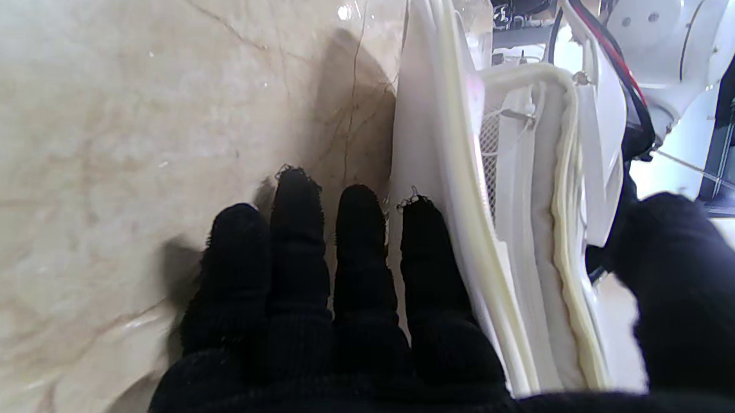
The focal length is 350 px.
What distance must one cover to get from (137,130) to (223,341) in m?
0.06

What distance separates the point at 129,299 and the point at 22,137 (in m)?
0.05

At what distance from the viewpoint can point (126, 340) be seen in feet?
0.30

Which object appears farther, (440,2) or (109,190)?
(440,2)

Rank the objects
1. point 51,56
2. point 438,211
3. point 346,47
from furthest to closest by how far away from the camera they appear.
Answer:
point 346,47 → point 438,211 → point 51,56

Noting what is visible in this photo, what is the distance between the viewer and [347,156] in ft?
0.67

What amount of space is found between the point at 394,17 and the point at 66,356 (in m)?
0.27

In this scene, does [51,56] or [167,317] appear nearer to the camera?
[51,56]

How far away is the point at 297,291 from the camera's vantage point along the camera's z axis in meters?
0.10

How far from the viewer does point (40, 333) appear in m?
0.07

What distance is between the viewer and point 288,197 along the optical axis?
116 millimetres

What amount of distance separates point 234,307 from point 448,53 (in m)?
0.11

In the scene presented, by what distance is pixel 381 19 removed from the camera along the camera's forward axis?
9.34 inches

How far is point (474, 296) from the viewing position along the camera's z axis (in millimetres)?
102

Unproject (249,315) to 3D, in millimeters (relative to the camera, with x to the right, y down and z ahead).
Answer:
(-31, 28, 89)

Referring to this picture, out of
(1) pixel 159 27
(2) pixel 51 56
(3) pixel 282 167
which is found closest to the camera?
(2) pixel 51 56

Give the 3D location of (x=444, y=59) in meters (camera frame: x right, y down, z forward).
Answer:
(0.027, -0.052, 0.125)

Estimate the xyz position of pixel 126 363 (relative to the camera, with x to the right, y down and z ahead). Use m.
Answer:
(-0.065, 0.042, 0.091)

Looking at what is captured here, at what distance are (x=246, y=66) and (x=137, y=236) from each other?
70 millimetres

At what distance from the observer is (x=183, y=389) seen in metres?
0.07

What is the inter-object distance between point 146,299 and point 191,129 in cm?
5.2

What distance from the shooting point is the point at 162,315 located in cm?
10.0

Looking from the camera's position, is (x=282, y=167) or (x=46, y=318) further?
(x=282, y=167)
